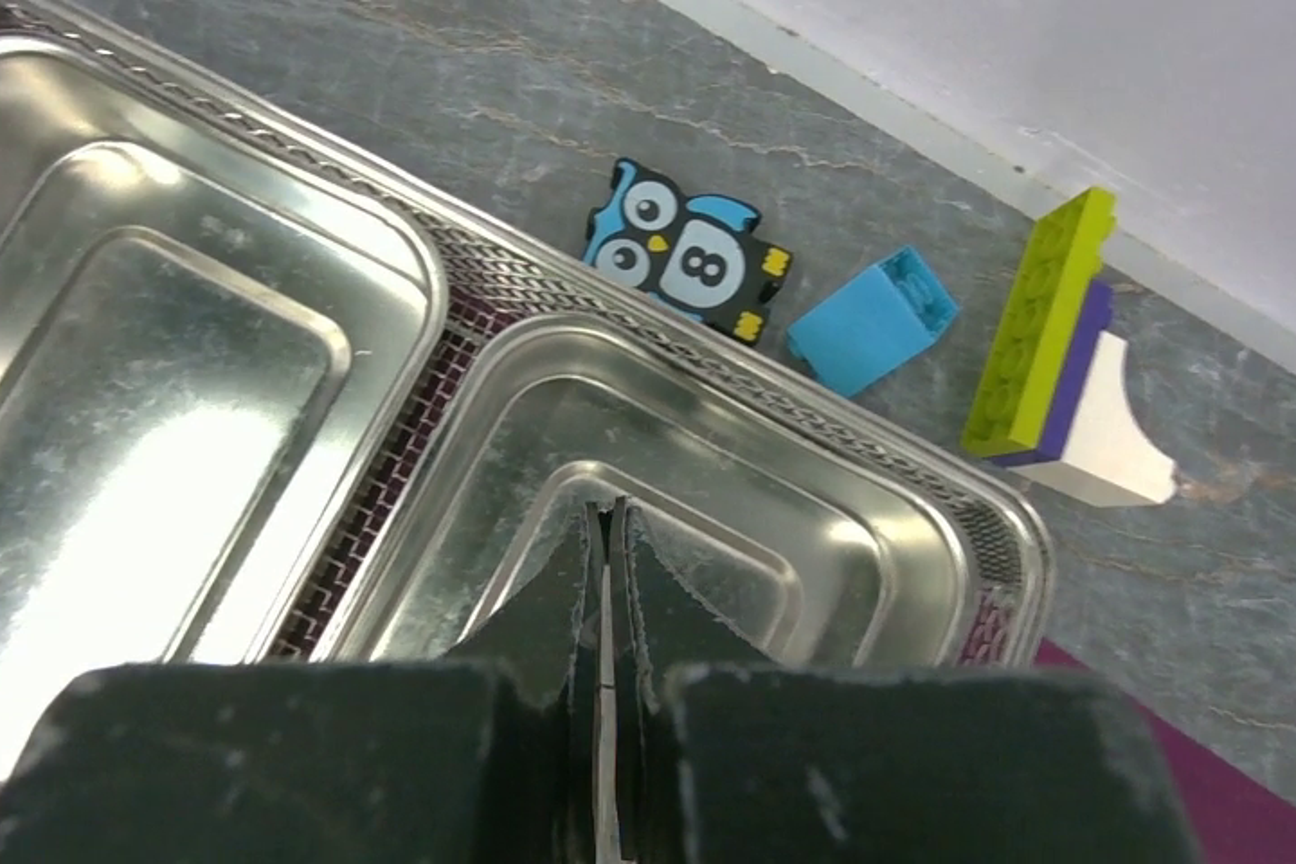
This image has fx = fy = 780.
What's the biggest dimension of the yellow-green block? 9.7 centimeters.
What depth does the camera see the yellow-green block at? 25.9 centimeters.
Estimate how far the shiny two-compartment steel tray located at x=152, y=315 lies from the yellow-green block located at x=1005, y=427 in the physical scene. 28.5 centimeters.
